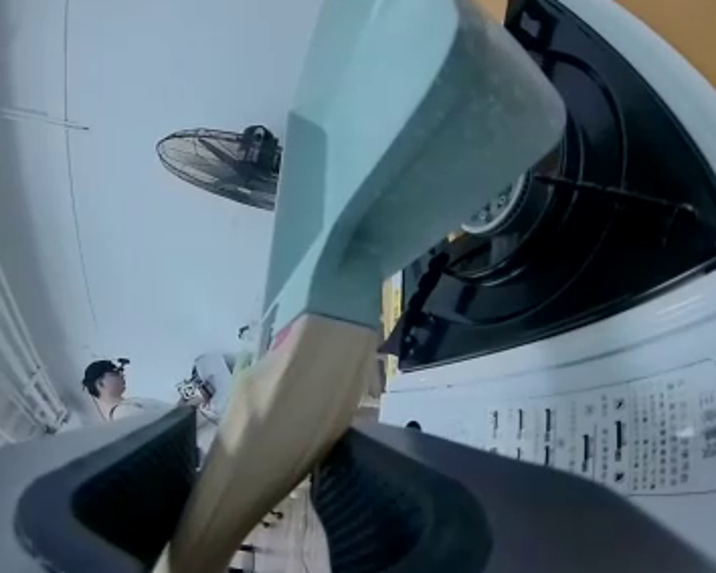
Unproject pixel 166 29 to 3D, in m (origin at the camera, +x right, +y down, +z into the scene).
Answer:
(-0.698, -1.044, 0.806)

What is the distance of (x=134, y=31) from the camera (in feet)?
2.517

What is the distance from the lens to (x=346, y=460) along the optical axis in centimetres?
8.4

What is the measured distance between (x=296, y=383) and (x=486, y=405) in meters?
0.127

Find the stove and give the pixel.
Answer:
[662, 357]

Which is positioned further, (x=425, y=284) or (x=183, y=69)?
(x=183, y=69)

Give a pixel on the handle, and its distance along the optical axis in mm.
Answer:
(270, 438), 73 mm

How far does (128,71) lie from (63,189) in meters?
0.825

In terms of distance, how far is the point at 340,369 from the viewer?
0.078 metres

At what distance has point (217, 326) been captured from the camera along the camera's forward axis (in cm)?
198.0

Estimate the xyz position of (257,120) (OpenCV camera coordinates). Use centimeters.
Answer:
(-40.1, -72.0, 115.2)

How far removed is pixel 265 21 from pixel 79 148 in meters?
1.130

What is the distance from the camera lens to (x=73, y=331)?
1.881 metres

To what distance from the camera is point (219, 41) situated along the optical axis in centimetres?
90.0

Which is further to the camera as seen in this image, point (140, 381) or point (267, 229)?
point (140, 381)

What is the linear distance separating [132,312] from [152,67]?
66.16 inches

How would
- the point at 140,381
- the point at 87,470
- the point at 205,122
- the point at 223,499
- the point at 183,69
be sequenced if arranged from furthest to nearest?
the point at 140,381, the point at 205,122, the point at 183,69, the point at 223,499, the point at 87,470

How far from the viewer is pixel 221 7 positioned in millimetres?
812

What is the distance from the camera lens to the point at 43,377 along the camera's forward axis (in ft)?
6.123
